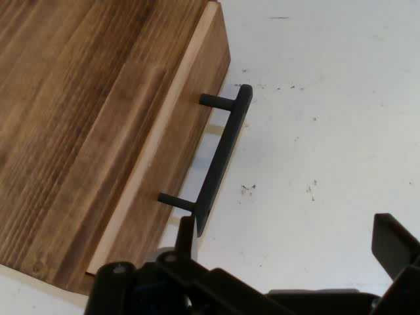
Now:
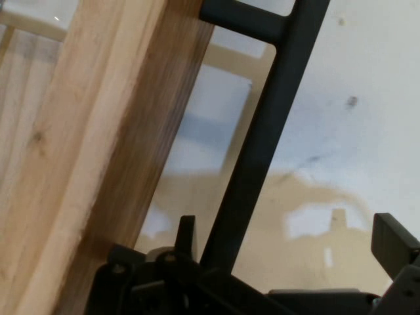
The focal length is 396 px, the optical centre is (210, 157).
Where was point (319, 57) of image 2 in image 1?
out of view
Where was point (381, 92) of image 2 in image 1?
out of view
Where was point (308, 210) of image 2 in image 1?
out of view
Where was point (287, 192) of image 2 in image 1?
out of view
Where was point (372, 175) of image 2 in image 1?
out of view
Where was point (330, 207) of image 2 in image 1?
out of view
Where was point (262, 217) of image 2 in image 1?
out of view
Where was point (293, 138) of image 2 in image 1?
out of view
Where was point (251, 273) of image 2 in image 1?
out of view
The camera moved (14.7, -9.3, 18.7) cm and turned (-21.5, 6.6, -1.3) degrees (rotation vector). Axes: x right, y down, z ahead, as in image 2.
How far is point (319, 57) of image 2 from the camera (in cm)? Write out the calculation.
Same point in image 1: out of view, so can't triangulate
Estimated depth ≈ 24.9 cm
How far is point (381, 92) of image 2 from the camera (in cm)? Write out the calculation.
Same point in image 1: out of view, so can't triangulate
Estimated depth ≈ 24.4 cm
